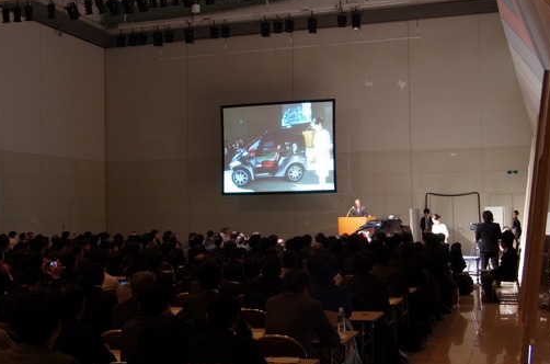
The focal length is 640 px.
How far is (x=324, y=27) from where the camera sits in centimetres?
1841

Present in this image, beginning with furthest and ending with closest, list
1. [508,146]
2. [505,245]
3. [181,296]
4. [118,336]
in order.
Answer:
[508,146] → [505,245] → [181,296] → [118,336]

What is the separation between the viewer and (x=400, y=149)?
17684mm

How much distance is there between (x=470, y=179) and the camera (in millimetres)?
17030

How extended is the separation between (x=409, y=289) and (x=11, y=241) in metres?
10.0

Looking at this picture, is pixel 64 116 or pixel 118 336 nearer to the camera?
pixel 118 336

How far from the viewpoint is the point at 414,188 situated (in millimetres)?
17489

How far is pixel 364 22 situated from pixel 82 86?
8619mm

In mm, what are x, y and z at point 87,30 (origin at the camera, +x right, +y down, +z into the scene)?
(-5703, -4607, 19443)

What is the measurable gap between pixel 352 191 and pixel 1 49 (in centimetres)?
992

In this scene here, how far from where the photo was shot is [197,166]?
19493 millimetres

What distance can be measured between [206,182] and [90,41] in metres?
5.66

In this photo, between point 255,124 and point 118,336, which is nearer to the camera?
point 118,336

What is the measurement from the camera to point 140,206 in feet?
65.5

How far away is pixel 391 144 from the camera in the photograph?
700 inches

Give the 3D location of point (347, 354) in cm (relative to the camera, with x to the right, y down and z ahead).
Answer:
(60, 143, 527)

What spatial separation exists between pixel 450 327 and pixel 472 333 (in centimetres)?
57

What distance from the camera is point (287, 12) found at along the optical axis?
59.2 feet

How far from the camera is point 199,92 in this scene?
19.6 m

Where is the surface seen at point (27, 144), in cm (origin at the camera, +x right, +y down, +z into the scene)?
(-652, -100, 1693)

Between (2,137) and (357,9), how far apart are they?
9.31m

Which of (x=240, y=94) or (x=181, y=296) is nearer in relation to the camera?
(x=181, y=296)

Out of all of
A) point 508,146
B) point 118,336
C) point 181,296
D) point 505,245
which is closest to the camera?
point 118,336
